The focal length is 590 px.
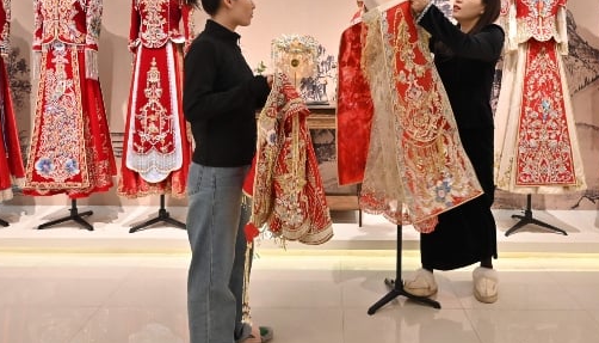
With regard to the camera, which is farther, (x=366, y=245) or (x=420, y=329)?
(x=366, y=245)

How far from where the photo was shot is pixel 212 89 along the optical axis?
6.63 ft

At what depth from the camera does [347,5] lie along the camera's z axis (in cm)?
453

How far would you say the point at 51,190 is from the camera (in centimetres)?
417

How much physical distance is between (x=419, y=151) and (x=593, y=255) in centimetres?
181

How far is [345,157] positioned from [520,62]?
1814 millimetres

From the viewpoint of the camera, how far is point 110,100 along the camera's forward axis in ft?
15.5

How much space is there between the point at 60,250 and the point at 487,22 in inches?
117

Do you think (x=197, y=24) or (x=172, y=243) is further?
(x=197, y=24)

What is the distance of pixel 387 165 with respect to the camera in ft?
8.72

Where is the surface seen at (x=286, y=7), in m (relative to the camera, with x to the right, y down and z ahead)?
(-0.10, -1.26, 4.54)

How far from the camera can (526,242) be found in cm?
373

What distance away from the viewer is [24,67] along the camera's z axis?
4731 mm

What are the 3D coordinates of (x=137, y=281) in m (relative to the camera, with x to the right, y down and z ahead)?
(-0.90, 0.61, 3.39)

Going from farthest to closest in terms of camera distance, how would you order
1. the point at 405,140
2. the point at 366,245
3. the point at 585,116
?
the point at 585,116 > the point at 366,245 > the point at 405,140

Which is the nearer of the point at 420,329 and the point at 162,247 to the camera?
the point at 420,329

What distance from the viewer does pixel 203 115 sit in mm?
1980

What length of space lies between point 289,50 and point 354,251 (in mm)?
1503

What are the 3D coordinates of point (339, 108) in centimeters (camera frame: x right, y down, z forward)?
(19, -29, 275)

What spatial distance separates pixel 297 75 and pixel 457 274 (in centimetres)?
182

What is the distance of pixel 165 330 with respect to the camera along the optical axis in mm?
2742

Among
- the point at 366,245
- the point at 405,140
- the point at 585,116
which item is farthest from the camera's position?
the point at 585,116

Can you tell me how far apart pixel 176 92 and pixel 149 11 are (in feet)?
1.84
